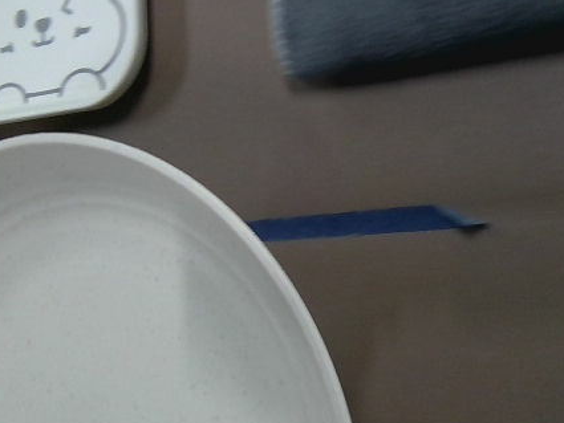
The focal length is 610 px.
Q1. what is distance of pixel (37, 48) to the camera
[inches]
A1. 13.1 inches from the camera.

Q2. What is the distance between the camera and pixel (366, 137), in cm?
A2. Depth: 24.8 centimetres.

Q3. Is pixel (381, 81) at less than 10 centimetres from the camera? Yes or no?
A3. No.

